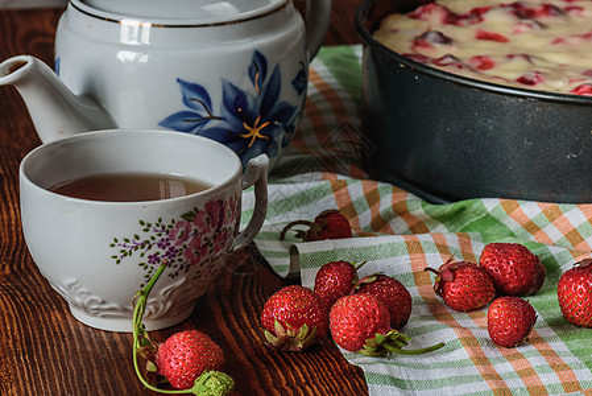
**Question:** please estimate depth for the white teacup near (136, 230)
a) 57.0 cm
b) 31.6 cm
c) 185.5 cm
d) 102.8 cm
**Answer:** a)

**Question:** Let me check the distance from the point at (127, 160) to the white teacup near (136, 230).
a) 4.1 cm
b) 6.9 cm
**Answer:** b)

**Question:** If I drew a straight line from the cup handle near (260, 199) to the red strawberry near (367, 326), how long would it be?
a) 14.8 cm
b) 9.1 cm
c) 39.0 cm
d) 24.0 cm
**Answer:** b)

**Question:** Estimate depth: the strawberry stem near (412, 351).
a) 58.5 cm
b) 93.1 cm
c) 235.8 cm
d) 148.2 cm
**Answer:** a)

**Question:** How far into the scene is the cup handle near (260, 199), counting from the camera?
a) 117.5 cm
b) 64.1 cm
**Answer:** b)

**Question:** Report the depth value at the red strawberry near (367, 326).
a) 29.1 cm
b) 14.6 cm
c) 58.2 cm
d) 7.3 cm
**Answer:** c)

